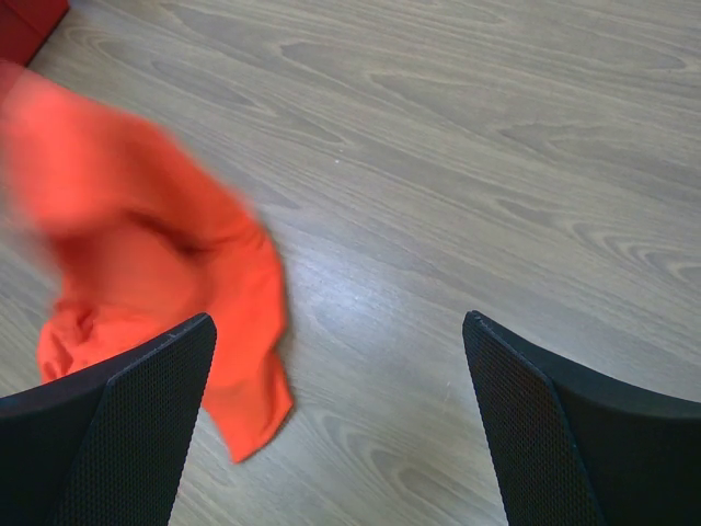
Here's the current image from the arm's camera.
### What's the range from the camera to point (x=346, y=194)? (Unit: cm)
About 36.9 cm.

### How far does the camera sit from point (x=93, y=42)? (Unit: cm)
About 51.4 cm.

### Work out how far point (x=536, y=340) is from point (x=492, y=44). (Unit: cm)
About 26.4 cm.

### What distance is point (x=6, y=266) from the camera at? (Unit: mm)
About 434 mm.

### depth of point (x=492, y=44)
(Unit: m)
About 0.382 m.

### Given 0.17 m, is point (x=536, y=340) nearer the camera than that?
No.

